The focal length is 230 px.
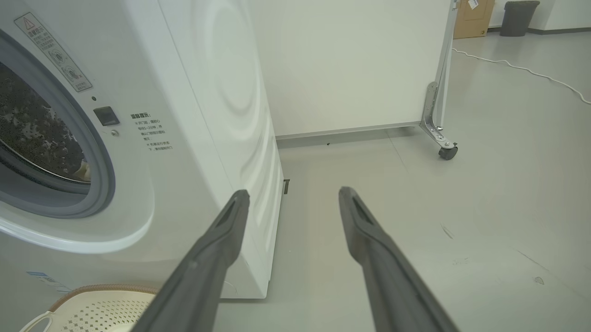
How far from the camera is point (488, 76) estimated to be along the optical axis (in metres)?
1.401

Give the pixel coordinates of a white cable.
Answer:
[531,71]

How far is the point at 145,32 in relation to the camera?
0.198 meters

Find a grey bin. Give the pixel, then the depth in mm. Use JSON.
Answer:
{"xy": [519, 16], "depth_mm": 2145}

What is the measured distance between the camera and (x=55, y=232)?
1.347 ft

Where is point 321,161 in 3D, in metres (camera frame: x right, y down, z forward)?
(0.109, -0.011, 0.915)

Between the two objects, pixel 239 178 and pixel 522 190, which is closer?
pixel 239 178

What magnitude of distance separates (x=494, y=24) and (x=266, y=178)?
3.155 meters

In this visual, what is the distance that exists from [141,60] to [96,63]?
4.4 cm

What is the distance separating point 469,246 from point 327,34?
2.401 feet

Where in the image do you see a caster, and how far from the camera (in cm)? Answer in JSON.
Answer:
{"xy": [447, 151], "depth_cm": 80.9}

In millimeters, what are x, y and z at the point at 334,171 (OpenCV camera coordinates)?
(152, 26, 855)

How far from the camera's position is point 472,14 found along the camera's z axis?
2.181 m

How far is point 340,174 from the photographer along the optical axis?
2.760ft

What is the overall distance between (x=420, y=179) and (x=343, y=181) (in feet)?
0.831

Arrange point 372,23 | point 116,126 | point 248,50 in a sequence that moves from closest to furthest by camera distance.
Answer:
point 116,126
point 248,50
point 372,23

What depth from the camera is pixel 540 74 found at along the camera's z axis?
1.349 metres

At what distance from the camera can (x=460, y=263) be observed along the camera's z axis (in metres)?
0.520

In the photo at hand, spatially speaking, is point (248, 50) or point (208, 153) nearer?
point (208, 153)

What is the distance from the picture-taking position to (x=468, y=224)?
23.65 inches
